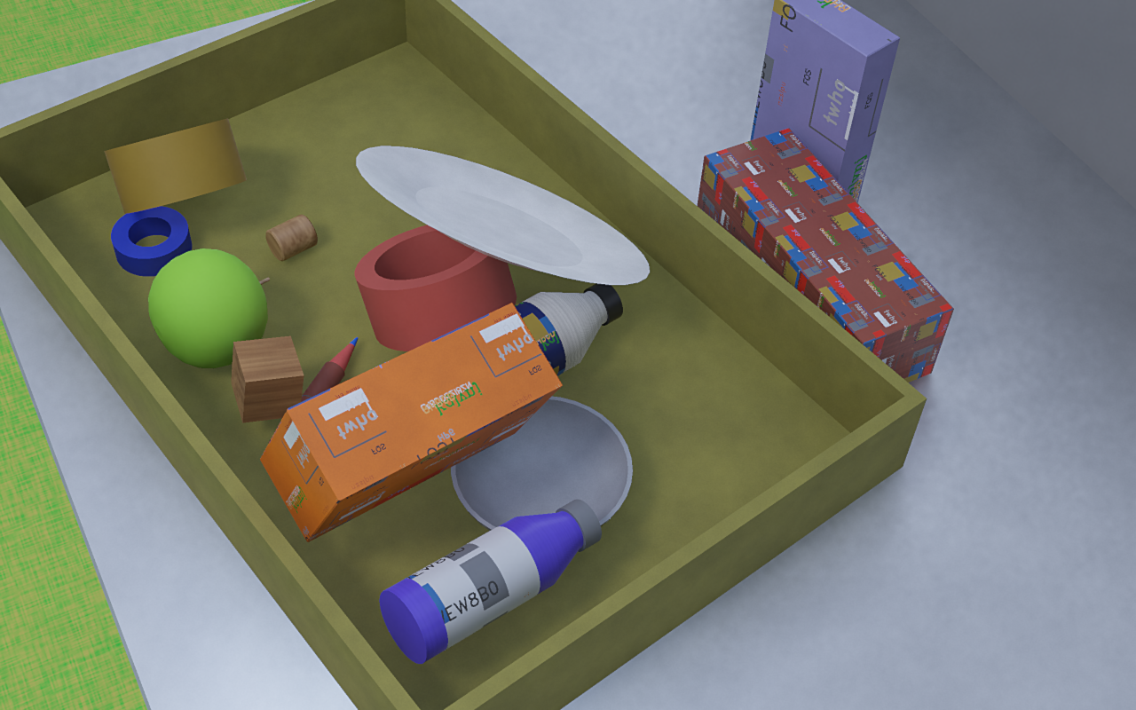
Q1. What's the distance from my viewpoint to the plate at [502, 216]?
A1. 105.1 cm.

Q2. Is the box at [825, 82] more than 180 cm from where the picture was taken?
A2. No.

Q3. Estimate the extra distance from the camera to the surface at [958, 131] compared with the surface at [171, 159].
A3. 19.6 cm.

Q4. Tell me the distance between the camera and the block at [265, 378].
A4. 96.9 cm.

Q5. How much distance separates the camera from the surface at [366, 607]?
A5. 92.6 cm.

